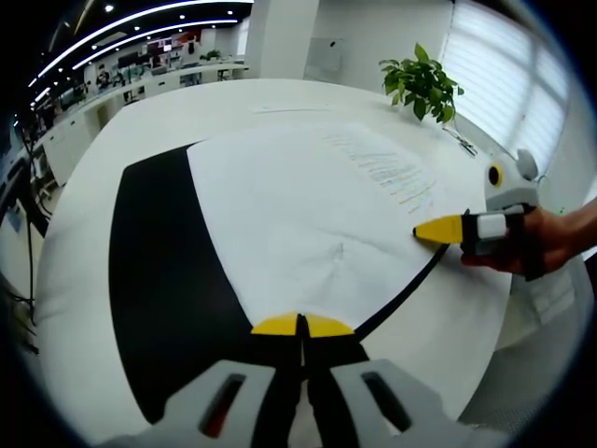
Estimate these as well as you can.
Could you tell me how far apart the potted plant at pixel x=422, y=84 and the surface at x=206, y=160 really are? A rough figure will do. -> around 85 cm
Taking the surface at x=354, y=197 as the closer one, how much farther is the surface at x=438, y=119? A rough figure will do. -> around 47 cm
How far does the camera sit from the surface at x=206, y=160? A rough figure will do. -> around 23 cm
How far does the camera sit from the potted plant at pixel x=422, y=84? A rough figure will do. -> around 54 cm
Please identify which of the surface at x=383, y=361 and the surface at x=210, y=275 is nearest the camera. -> the surface at x=383, y=361
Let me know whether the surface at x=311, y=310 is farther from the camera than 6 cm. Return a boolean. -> true
